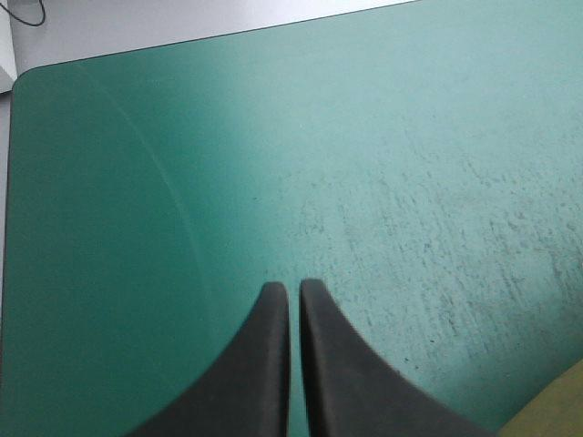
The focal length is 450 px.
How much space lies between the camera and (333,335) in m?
0.09

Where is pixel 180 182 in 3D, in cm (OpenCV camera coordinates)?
(-11.9, -1.5, 50.3)

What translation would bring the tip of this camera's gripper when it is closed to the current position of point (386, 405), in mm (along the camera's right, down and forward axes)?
(12, -2, -56)

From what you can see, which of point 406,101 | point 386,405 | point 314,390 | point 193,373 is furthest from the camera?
point 406,101

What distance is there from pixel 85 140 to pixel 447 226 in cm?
41.8

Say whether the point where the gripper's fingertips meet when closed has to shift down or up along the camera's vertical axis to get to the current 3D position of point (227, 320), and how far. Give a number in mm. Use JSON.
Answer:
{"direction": "down", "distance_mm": 90}

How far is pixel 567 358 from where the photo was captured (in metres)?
0.41

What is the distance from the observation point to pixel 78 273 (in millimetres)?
462

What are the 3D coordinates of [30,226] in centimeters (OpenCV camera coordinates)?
(-27.5, 3.2, 48.6)

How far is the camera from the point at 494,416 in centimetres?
39.4

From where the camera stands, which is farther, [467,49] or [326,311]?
[467,49]

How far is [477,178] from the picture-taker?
49.3 cm

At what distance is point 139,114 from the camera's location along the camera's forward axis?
54.4 cm

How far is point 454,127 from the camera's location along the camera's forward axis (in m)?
0.52

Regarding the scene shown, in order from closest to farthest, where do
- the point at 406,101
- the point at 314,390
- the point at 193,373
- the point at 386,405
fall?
the point at 386,405, the point at 314,390, the point at 193,373, the point at 406,101

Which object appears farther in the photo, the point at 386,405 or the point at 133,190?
the point at 133,190

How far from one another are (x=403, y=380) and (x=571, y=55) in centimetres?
62.7

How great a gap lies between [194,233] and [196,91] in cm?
18.7

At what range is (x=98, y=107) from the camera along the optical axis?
54.9cm

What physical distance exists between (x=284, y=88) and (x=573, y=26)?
1.249 feet

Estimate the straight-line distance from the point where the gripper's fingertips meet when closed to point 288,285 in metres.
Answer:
0.33

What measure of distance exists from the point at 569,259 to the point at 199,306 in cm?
36.9

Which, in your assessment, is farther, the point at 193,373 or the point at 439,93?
the point at 439,93

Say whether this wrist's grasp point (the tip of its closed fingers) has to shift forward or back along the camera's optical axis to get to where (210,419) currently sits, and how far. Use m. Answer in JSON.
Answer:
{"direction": "back", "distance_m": 0.058}

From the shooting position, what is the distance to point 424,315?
0.43 metres

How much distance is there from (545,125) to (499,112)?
0.05 metres

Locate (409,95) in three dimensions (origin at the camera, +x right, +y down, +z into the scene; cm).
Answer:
(14.6, -12.2, 54.4)
